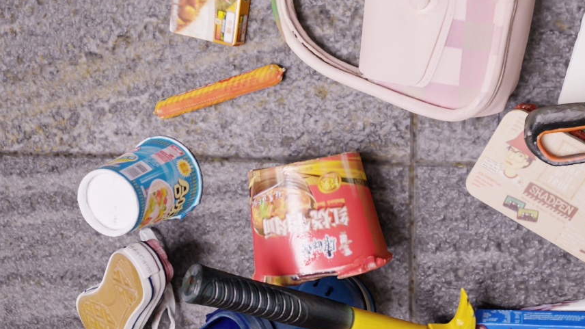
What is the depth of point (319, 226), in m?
0.551
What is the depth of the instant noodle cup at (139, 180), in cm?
66.8
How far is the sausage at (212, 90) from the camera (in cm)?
65.4
